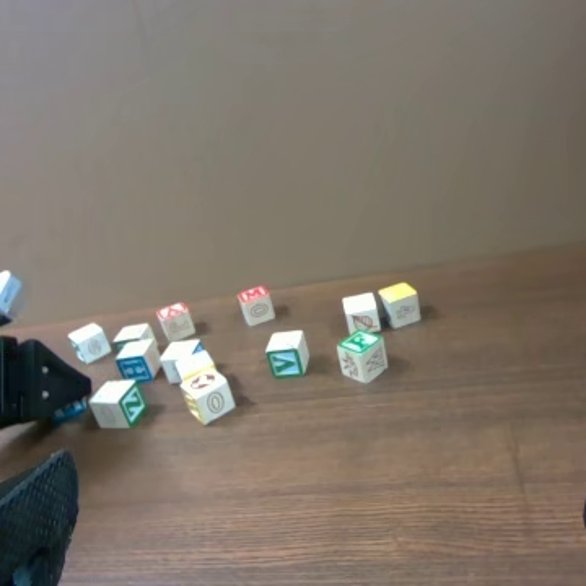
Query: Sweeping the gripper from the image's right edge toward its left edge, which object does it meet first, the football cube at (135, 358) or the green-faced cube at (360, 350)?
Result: the green-faced cube
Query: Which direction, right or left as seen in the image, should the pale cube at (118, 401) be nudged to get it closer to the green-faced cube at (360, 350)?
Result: right
